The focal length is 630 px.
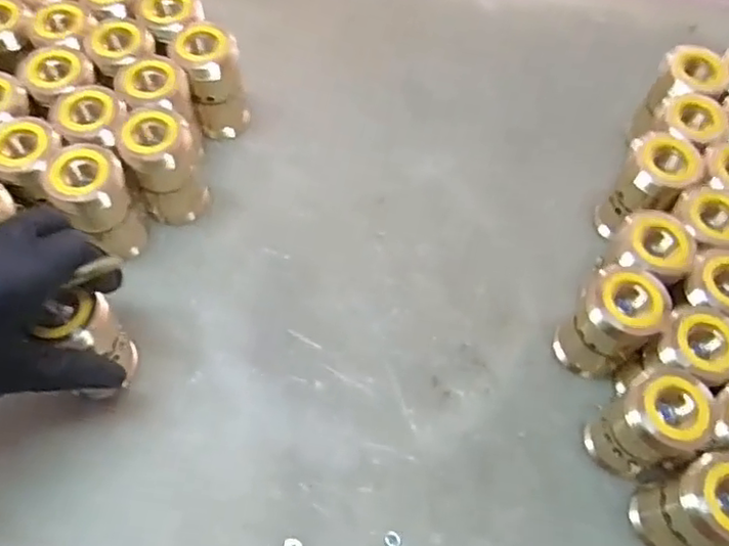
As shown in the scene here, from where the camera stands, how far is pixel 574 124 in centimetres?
48.1

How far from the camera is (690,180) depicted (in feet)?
1.221

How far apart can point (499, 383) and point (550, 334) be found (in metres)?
0.046

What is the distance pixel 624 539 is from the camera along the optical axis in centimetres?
34.0

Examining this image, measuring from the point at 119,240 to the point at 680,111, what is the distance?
362 millimetres

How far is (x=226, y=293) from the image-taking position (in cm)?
40.3

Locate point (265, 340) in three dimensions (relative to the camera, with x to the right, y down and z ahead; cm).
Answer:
(-6.1, 4.2, 39.0)

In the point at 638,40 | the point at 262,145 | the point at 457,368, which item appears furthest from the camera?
the point at 638,40

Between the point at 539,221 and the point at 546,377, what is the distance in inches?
4.40

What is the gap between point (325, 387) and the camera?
1.235ft

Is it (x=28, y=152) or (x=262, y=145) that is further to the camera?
(x=262, y=145)

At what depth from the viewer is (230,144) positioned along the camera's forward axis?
0.465 meters

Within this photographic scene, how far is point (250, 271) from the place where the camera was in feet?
1.345

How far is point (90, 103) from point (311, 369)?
0.687 feet

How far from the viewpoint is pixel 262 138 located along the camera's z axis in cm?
46.7

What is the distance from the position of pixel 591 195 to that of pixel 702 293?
0.395 ft

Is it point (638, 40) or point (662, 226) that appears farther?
point (638, 40)

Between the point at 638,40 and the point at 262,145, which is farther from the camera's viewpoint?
the point at 638,40

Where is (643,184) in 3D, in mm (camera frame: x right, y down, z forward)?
(171, -54, 388)

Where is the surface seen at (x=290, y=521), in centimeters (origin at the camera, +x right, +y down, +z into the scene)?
(-3.9, 13.2, 33.6)

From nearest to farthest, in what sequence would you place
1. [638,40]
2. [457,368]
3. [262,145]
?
[457,368] → [262,145] → [638,40]

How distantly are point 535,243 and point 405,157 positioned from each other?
0.112 m

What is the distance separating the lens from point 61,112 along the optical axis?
0.380 m
